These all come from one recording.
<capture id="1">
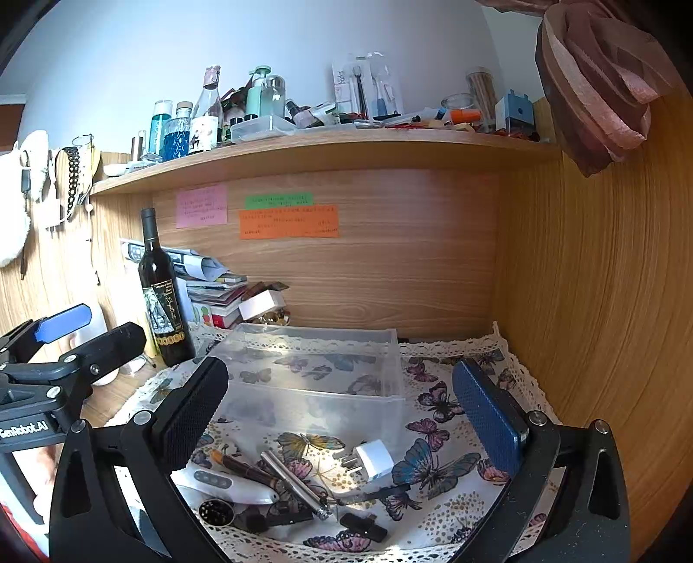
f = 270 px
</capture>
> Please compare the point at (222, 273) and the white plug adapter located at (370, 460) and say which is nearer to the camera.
the white plug adapter located at (370, 460)
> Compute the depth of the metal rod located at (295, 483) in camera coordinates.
around 207 mm
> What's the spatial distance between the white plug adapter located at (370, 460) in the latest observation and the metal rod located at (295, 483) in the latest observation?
around 77 mm
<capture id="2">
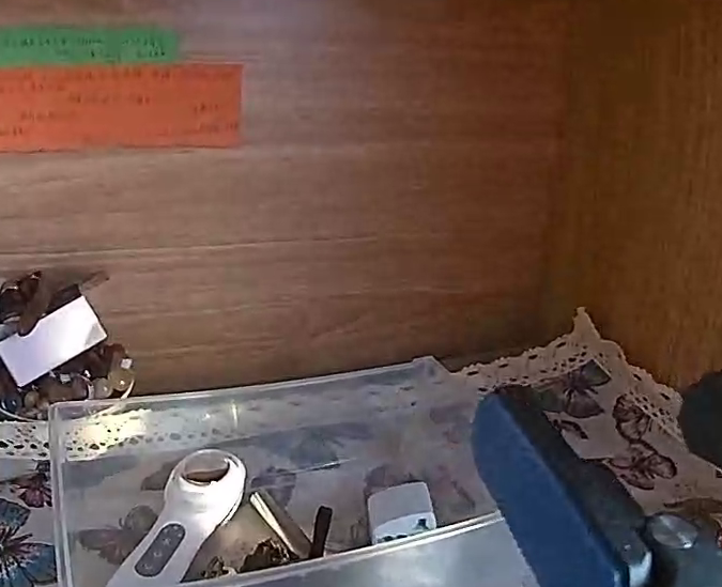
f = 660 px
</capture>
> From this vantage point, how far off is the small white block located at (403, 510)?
around 364 mm
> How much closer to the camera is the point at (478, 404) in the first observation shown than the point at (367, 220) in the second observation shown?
473 mm
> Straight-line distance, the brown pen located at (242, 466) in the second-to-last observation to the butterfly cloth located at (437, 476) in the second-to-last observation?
around 204 mm
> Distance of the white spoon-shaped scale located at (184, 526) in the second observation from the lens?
around 342 mm
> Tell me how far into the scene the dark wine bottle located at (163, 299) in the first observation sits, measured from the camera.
around 383 mm
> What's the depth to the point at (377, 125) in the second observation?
around 524 mm
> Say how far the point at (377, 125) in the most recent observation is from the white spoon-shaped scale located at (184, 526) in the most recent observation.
around 341 mm
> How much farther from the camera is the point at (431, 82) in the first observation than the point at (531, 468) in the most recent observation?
291 mm
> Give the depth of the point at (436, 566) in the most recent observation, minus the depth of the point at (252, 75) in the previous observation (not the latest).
-61 mm
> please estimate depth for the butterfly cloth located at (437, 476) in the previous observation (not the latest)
around 216 mm
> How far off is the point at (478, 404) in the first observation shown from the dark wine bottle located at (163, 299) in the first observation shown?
around 465 mm
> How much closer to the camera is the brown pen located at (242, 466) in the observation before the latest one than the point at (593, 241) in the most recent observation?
361 mm
